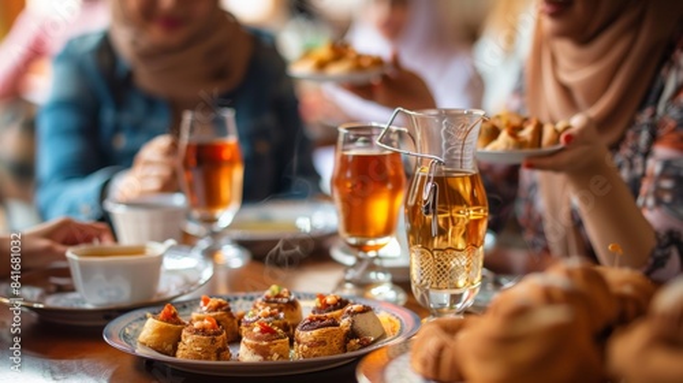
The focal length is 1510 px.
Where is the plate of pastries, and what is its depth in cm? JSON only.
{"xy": [260, 331], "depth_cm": 125.2}
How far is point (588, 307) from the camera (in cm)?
101.4
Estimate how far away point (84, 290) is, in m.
1.448
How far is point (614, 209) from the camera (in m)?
1.663
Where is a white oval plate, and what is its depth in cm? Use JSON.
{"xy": [241, 368], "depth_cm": 123.0}
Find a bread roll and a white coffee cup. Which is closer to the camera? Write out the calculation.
Bread roll: pixel (590, 290), depth ≈ 102.5 cm
White coffee cup: pixel (116, 272), depth ≈ 144.0 cm
Depths: 102.5 < 144.0
Closer: bread roll
